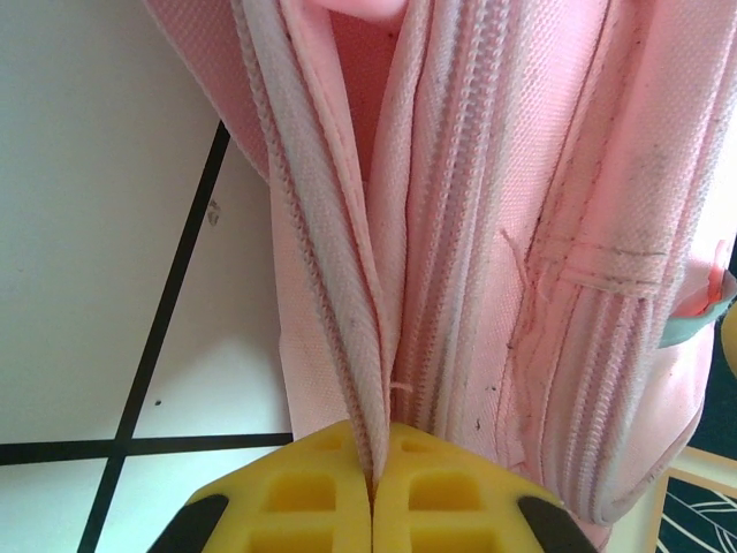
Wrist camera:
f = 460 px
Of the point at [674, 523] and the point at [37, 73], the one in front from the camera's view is the point at [37, 73].
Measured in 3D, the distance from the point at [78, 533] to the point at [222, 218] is 2.9 in.
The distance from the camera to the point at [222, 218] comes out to 4.3 in.
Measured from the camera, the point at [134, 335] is 3.8 in away.
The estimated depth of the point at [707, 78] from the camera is 3.2 in.
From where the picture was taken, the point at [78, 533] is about 3.7 in away.
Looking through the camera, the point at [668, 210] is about 3.5 in away.
